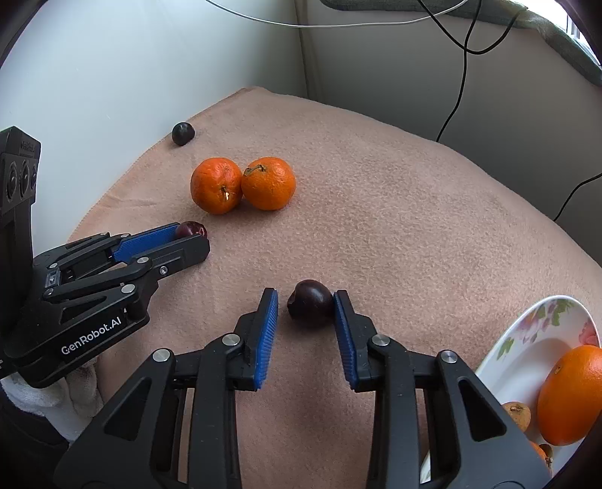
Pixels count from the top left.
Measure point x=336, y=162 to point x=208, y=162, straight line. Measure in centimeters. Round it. 10 centimeters.
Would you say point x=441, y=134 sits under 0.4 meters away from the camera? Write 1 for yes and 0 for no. 1
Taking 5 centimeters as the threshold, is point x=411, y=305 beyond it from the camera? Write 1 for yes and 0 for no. 1
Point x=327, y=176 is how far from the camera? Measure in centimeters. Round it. 17 centimeters.
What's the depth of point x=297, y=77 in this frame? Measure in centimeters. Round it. 35 centimeters.
